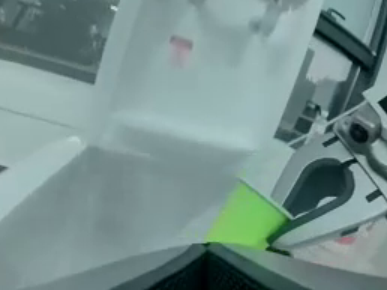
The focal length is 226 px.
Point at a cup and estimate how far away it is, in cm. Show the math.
Location: (248, 217)
Opposite edges: (221, 208), (268, 238)
Span in pixels = √((268 − 221)² + (238 − 208)²) = 56 px
True span ≈ 5.0 cm
Depth = focal length × true span ÷ span in pixels = 226 × 5.0 ÷ 56 = 20.2 cm
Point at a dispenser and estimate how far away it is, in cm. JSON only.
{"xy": [212, 11], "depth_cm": 30.6}
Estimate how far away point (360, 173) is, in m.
0.173
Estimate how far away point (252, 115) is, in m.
0.375
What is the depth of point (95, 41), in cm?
88.2
